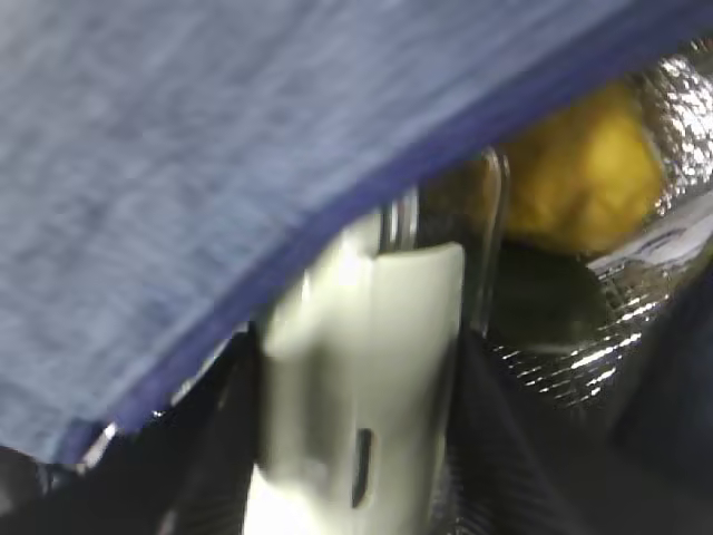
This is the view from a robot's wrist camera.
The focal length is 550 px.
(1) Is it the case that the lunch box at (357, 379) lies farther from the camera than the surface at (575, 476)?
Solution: Yes.
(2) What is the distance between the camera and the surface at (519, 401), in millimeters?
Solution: 86 mm.
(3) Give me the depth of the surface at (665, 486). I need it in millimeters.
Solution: 65 mm.
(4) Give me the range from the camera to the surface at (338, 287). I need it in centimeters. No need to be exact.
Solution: 9 cm.
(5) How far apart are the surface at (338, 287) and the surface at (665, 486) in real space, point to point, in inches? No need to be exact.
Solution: 2 in.
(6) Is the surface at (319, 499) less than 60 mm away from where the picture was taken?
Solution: No.
